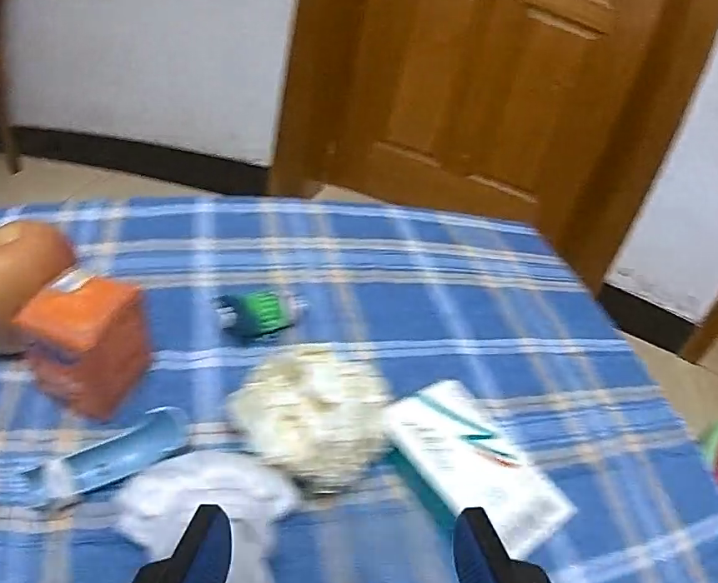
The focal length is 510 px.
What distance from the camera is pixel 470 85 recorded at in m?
1.370

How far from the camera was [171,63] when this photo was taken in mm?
1297

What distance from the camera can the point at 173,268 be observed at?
0.305 metres

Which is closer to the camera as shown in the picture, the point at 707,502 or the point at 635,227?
the point at 707,502

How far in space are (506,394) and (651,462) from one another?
10.1 centimetres

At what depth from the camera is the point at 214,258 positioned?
320mm

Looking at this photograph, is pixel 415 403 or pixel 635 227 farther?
pixel 635 227

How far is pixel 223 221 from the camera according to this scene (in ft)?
1.166

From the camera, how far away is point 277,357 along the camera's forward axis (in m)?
0.217

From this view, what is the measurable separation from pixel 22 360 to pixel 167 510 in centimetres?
13.7

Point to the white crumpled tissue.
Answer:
[200, 494]

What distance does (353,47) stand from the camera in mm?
1385

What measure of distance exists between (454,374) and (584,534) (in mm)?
113

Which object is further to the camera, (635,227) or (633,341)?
(633,341)

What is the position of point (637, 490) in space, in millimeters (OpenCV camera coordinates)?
(156, 103, 238)

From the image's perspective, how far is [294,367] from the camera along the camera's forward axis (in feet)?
0.679

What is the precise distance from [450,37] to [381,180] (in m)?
0.510

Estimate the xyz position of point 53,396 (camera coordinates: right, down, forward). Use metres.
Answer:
(-0.143, 0.043, 0.206)
